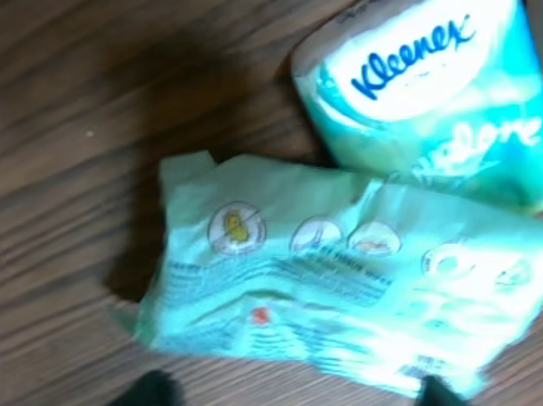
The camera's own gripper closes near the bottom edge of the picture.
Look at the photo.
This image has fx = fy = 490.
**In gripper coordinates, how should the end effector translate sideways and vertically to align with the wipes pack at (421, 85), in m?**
right by 0.032 m; up by 0.051 m

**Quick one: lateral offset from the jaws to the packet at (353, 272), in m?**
right by 0.016 m

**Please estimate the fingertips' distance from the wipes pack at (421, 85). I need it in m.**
0.079 m

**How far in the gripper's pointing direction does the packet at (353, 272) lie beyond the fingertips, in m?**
0.032 m

